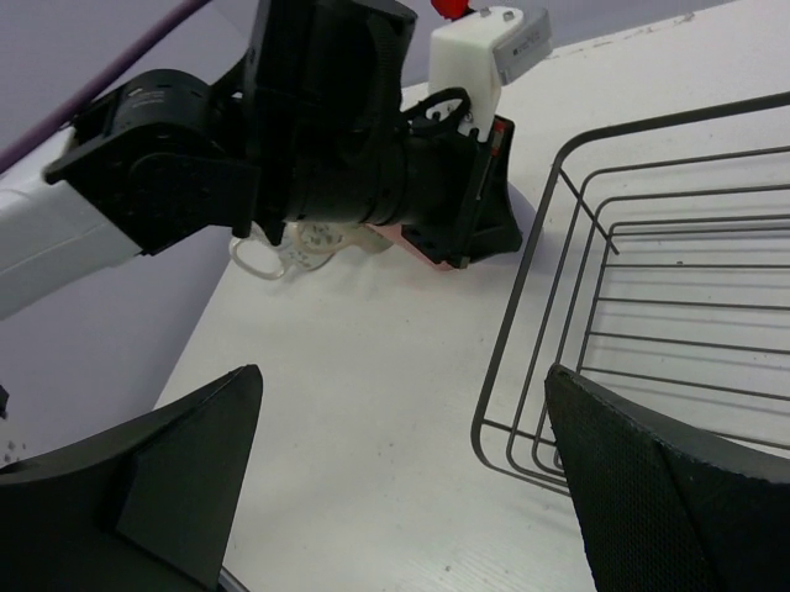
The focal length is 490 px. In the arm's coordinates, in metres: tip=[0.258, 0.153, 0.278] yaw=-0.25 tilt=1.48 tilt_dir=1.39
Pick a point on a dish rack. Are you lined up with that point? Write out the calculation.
Dish rack: at (651, 289)
Going straight down, the gripper lands at: (629, 505)
Offset right in the picture ≈ 0.056 m
Offset up in the picture ≈ 0.158 m
Picture right, in the arm's axes = (cos(yaw), sin(yaw)) = (cos(-0.25), sin(-0.25)) = (0.969, -0.247)
Picture up, in the arm's axes = (-sin(yaw), cos(yaw)) = (0.247, 0.969)
Move = offset right * picture right + offset up * picture up = 0.056 * (0.969, -0.247) + 0.158 * (0.247, 0.969) = (0.093, 0.139) m
New position = tip + move = (0.258, 0.153) + (0.093, 0.139) = (0.351, 0.292) m
Distance to move = sqrt(0.093^2 + 0.139^2) = 0.167 m
Lined up (within 0.02 m)? 0.167 >= 0.02, so no
